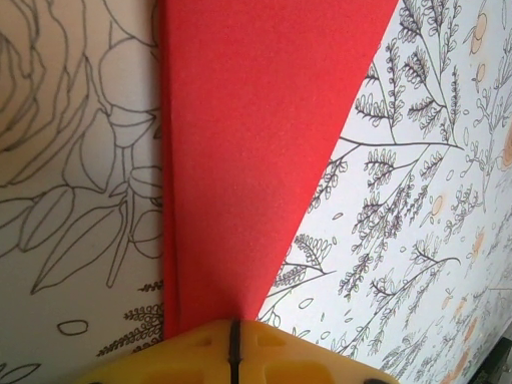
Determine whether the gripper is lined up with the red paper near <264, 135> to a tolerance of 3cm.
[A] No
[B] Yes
[A] No
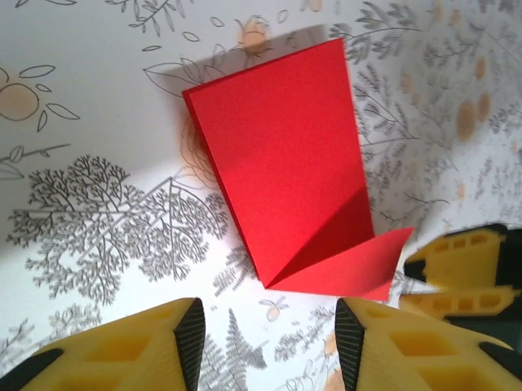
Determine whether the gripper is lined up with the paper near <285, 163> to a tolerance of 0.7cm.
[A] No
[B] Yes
[A] No
